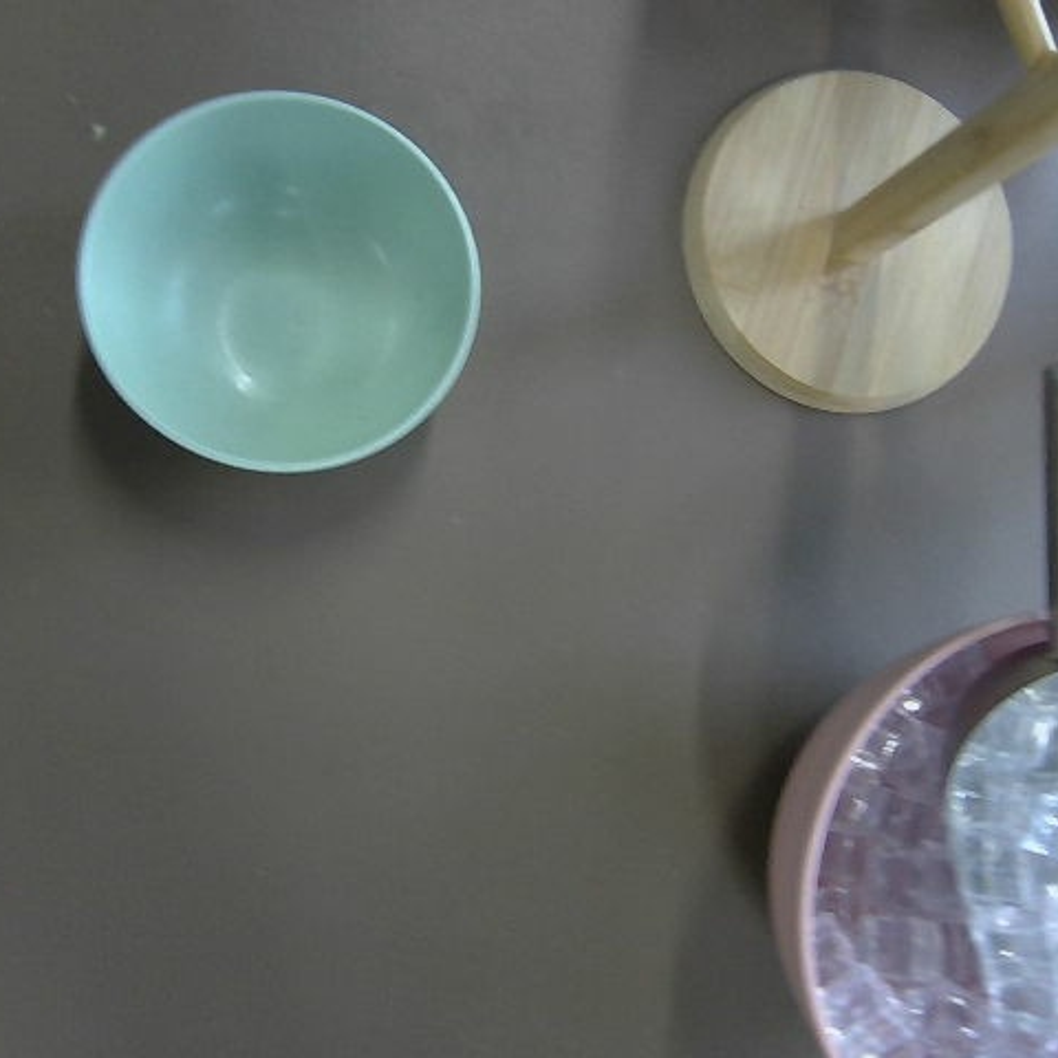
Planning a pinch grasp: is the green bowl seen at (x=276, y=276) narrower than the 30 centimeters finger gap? Yep.
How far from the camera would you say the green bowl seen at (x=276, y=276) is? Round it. 39 centimeters.
